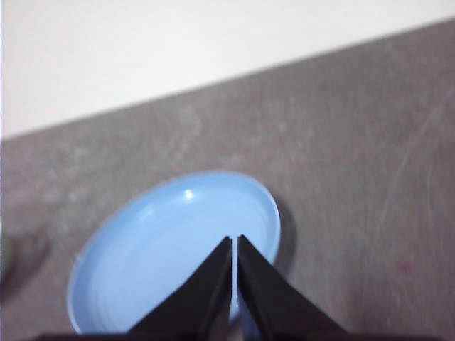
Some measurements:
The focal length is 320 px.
Alignment to the blue plate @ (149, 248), two components please: lateral and vertical. Use cm. Answer: 8.7 cm left, 12.5 cm down
how far do I still have to push forward to be even with the blue plate
Use cm. Answer: 17.7 cm
